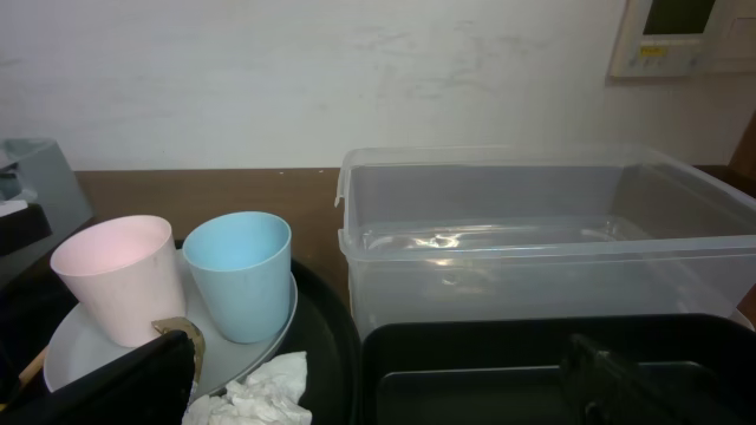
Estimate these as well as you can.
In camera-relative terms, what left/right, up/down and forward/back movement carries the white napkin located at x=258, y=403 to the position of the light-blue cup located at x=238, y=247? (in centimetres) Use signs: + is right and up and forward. [-4, +9, +9]
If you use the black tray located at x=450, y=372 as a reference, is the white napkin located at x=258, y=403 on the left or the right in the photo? left
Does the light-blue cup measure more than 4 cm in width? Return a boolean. True
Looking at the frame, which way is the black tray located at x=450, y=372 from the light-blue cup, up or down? down
